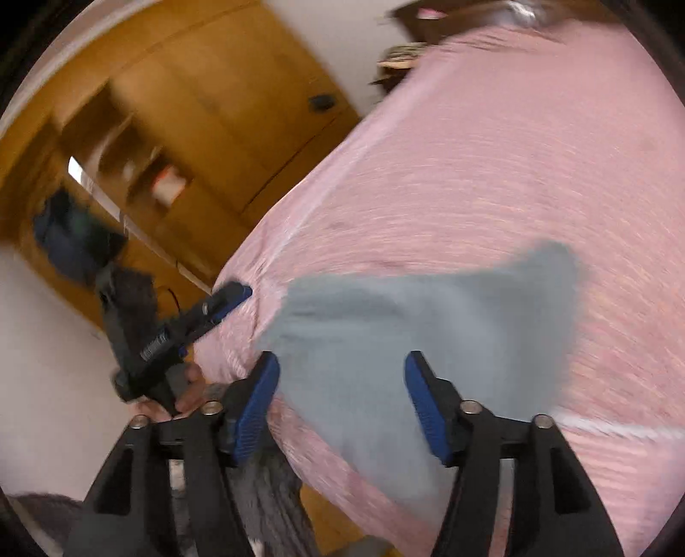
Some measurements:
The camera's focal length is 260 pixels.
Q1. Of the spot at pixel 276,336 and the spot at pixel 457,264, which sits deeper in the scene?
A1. I'd go with the spot at pixel 276,336.

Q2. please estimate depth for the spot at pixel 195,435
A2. Close to 6.4 centimeters.

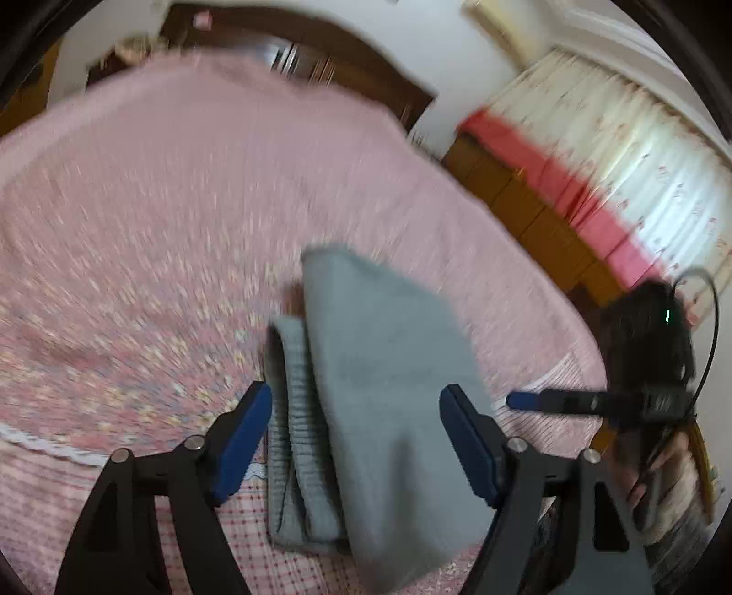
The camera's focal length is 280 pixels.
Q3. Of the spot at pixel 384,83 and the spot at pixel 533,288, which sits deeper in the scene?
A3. I'd go with the spot at pixel 384,83.

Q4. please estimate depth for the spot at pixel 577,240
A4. Close to 147.9 centimeters.

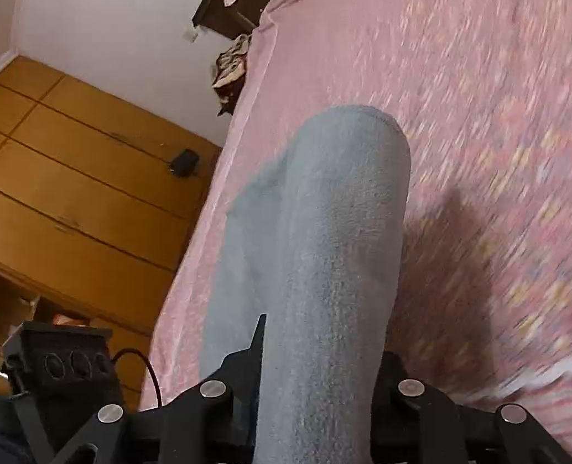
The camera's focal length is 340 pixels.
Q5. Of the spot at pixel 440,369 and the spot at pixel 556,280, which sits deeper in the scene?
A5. I'd go with the spot at pixel 440,369.

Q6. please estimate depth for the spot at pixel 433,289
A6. Close to 17.4 centimeters.

